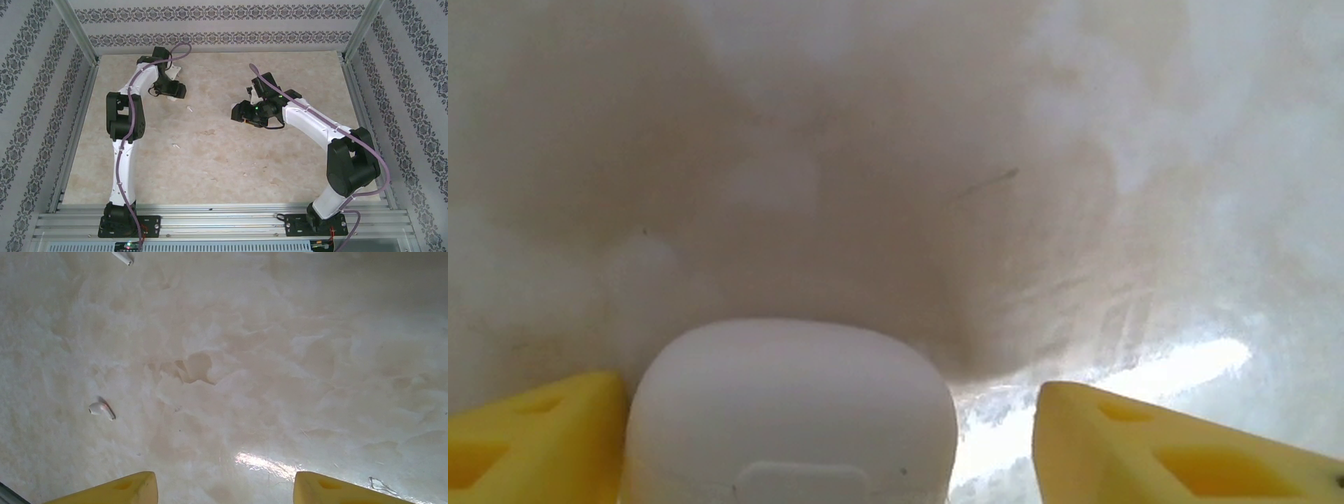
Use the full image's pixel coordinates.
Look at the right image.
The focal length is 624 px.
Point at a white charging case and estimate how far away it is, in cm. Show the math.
Location: (788, 424)
Edge pixels: (627, 438), (958, 438)
Size in the image = 958 − 627 = 331 px
Real size ≈ 4.2 cm
Depth = focal length × real size / size in the image = 624 × 4.2 / 331 = 7.9 cm
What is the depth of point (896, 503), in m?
0.077
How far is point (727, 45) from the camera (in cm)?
8.5
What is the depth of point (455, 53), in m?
0.081
